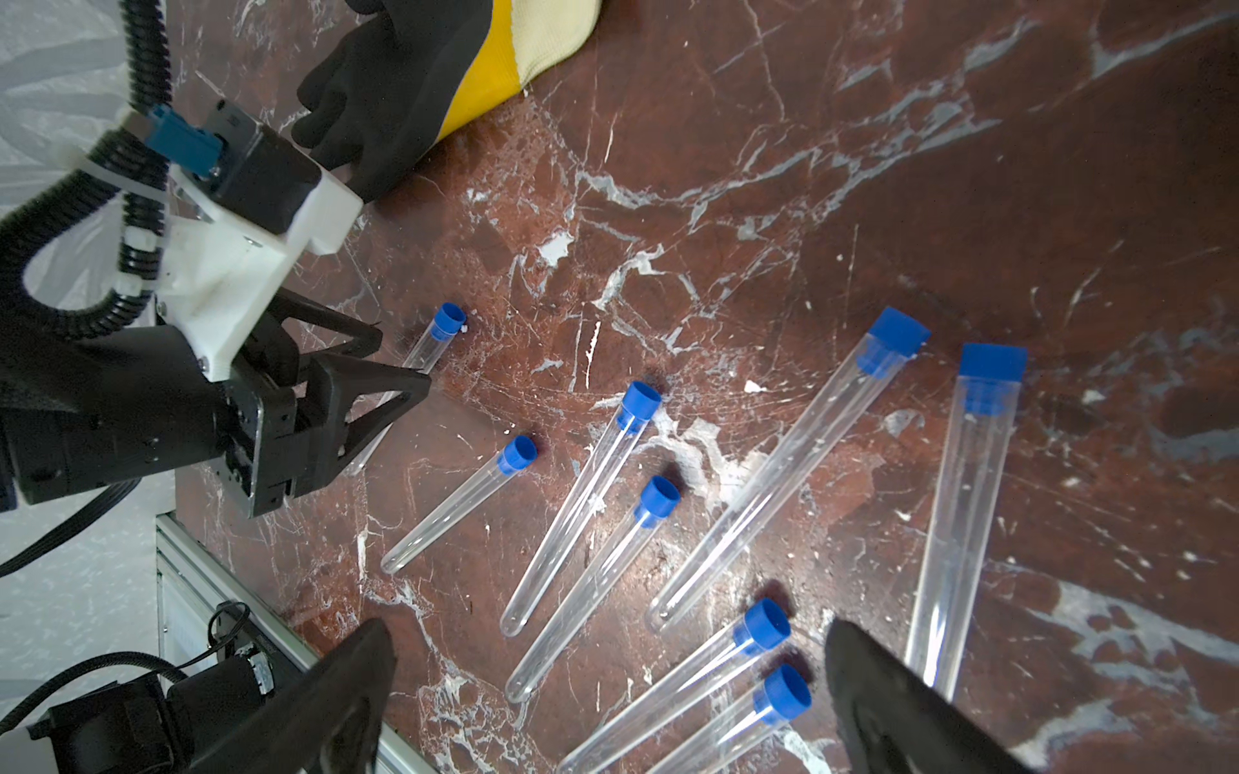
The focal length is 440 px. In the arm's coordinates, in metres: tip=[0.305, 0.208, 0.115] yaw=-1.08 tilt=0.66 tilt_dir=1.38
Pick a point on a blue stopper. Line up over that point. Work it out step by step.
Blue stopper: at (518, 455)
Going straight down, the gripper lands at: (732, 506)
Gap right in the image ≈ -0.111 m
Gap up in the image ≈ 0.009 m
Image right, in the arm's axes = (cos(yaw), sin(yaw)) = (cos(-1.08), sin(-1.08)) = (0.471, -0.882)
Image up, in the arm's axes = (-sin(yaw), cos(yaw)) = (0.882, 0.471)
Move = gap right × image right + gap up × image up = -0.111 × (0.471, -0.882) + 0.009 × (0.882, 0.471) = (-0.044, 0.102) m
Goal = tip + move = (0.305, 0.208) + (-0.044, 0.102) = (0.261, 0.310) m
Distance to move = √((-0.044)² + 0.102²) = 0.111 m
Already lined up (within 0.02 m)? 0.111 ≥ 0.02, so no
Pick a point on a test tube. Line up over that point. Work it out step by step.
Test tube: at (897, 334)
Going straight down, the gripper lands at: (732, 506)
Gap right in the image ≈ 0.054 m
Gap up in the image ≈ 0.065 m
Image right, in the arm's axes = (cos(yaw), sin(yaw)) = (cos(-1.08), sin(-1.08)) = (0.471, -0.882)
Image up, in the arm's axes = (-sin(yaw), cos(yaw)) = (0.882, 0.471)
Move = gap right × image right + gap up × image up = 0.054 × (0.471, -0.882) + 0.065 × (0.882, 0.471) = (0.083, -0.017) m
Goal = tip + move = (0.305, 0.208) + (0.083, -0.017) = (0.388, 0.191) m
Distance to move = √(0.083² + (-0.017)²) = 0.085 m
Already lined up (within 0.02 m)? 0.085 ≥ 0.02, so no
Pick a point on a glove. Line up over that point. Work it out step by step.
Glove: at (436, 60)
Going straight down, the gripper lands at: (732, 506)
Gap right in the image ≈ -0.150 m
Gap up in the image ≈ 0.199 m
Image right, in the arm's axes = (cos(yaw), sin(yaw)) = (cos(-1.08), sin(-1.08)) = (0.471, -0.882)
Image up, in the arm's axes = (-sin(yaw), cos(yaw)) = (0.882, 0.471)
Move = gap right × image right + gap up × image up = -0.150 × (0.471, -0.882) + 0.199 × (0.882, 0.471) = (0.105, 0.226) m
Goal = tip + move = (0.305, 0.208) + (0.105, 0.226) = (0.410, 0.434) m
Distance to move = √(0.105² + 0.226²) = 0.249 m
Already lined up (within 0.02 m)? 0.249 ≥ 0.02, so no
